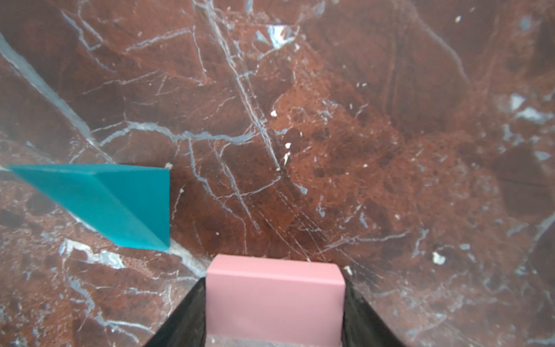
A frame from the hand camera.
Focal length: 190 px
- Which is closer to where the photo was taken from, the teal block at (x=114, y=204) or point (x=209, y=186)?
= teal block at (x=114, y=204)
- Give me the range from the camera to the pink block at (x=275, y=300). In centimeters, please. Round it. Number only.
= 9
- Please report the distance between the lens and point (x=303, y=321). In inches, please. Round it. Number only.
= 3
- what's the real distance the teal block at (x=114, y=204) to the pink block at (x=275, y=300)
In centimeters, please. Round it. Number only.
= 7
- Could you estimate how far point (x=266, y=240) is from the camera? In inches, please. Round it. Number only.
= 4
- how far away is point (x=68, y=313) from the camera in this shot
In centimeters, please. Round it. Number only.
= 11
